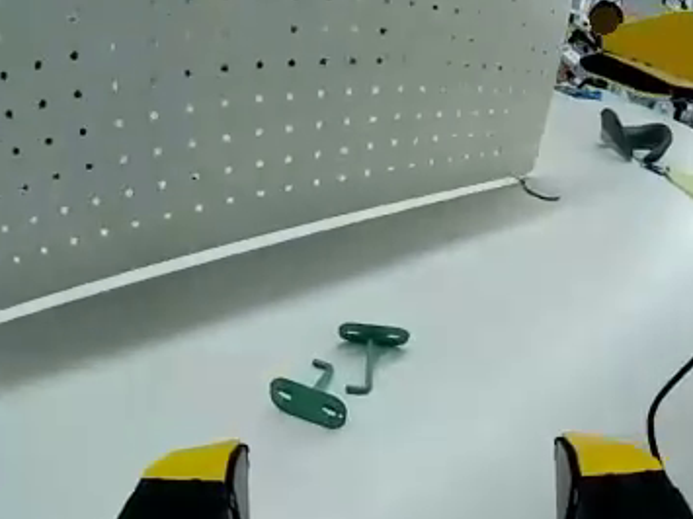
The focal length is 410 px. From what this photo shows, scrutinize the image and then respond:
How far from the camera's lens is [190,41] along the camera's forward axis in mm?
231

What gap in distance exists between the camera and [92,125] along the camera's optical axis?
22.6 cm

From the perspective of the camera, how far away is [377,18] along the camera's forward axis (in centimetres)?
28.6

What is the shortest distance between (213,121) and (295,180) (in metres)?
0.089

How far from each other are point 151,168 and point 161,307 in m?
0.100

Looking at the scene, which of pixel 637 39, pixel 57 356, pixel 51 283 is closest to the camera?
pixel 637 39

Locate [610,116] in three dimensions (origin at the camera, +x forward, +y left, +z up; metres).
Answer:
(0.650, -0.507, 0.282)

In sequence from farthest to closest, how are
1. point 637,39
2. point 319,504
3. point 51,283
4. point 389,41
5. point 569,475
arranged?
point 389,41 → point 51,283 → point 319,504 → point 637,39 → point 569,475

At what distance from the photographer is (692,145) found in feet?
3.047

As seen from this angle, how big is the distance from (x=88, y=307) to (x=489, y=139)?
42.8 centimetres

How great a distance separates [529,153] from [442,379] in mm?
369

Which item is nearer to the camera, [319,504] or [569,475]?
[569,475]

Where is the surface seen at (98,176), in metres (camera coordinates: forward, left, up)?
(0.247, 0.174, 0.056)

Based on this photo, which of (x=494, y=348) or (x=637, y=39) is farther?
(x=494, y=348)

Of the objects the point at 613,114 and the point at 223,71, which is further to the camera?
the point at 613,114

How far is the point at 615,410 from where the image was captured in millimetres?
216

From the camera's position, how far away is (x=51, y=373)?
0.221m

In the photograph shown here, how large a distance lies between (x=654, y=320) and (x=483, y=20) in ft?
1.066

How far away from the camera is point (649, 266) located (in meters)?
0.359

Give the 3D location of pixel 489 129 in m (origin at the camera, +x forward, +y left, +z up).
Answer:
(0.423, -0.156, 0.145)

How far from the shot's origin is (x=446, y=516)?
0.563 ft

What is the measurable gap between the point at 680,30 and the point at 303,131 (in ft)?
0.883

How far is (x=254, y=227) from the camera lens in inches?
13.39
